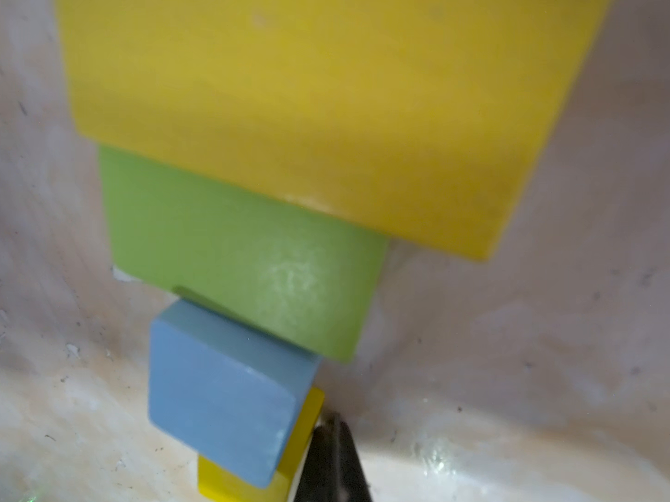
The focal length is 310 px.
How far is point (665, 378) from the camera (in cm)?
6.4
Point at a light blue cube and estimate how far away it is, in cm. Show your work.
Pixel: (206, 353)
Edges: (150, 363), (294, 423)
Size in the image = √((294 − 150)² + (423 − 363)²) = 156 px
Physical size ≈ 3.0 cm
Distance from the camera = focal length × physical size / size in the image = 310 × 3.0 / 156 = 6.0 cm
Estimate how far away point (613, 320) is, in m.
0.063
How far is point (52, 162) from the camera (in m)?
0.089
